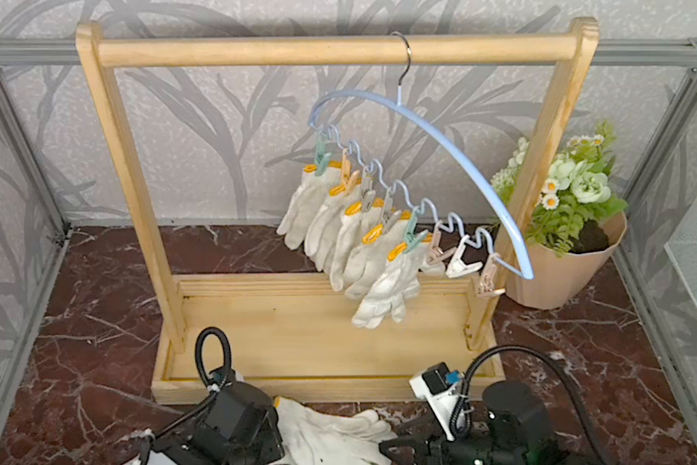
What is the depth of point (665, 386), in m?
0.997
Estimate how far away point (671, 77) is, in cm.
102.2
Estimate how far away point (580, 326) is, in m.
1.072
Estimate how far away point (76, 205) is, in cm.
123.7
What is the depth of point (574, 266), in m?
0.976
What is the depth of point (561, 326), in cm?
107.2
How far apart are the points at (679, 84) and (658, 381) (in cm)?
51.7
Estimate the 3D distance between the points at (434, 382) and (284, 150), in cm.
58.5
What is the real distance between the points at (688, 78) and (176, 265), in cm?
97.9
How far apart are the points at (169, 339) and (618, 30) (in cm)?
89.7
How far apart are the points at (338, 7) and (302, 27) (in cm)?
6.5
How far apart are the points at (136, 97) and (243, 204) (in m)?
0.310
